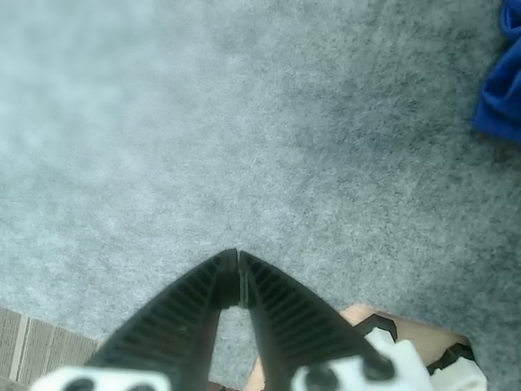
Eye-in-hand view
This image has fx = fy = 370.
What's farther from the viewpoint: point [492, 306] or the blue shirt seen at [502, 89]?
point [492, 306]
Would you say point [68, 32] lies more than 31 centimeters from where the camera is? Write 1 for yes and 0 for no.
0
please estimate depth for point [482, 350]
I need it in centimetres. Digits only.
22.1
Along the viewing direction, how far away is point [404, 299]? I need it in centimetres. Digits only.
21.5
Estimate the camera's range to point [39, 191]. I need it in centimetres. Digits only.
21.6
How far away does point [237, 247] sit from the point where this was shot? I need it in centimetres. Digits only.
21.5
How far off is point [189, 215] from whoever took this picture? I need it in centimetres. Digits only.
21.3
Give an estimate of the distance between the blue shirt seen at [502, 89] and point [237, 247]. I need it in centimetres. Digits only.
15.5
